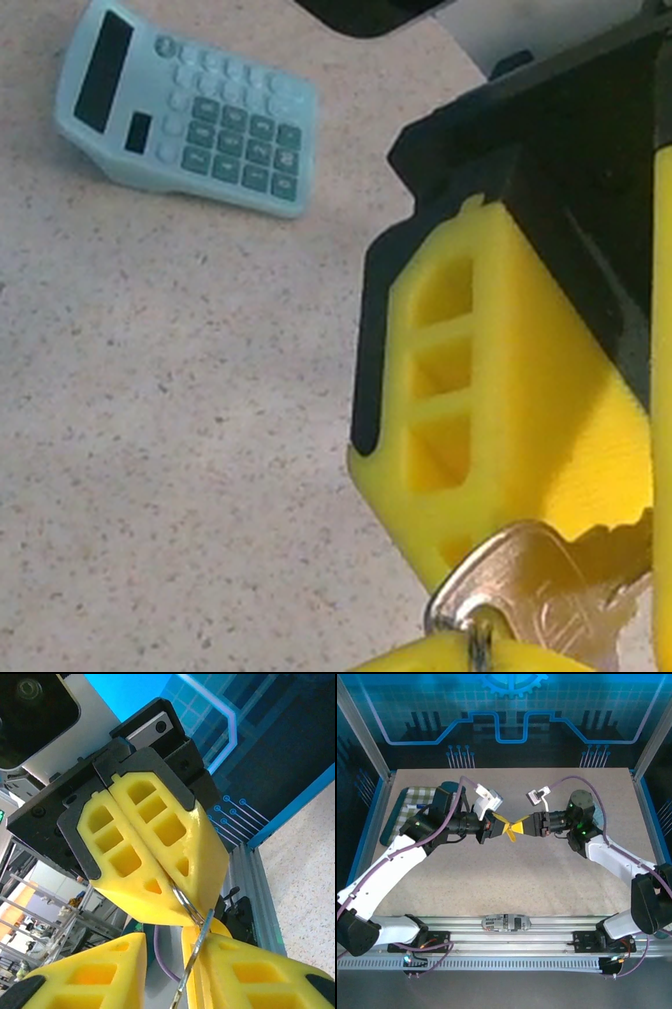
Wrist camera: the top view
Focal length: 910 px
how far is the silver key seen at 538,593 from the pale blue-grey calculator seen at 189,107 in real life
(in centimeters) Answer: around 48.4 cm
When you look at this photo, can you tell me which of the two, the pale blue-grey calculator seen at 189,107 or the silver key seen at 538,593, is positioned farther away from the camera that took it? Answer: the pale blue-grey calculator
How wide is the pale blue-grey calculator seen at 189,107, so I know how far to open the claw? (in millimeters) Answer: around 148 mm
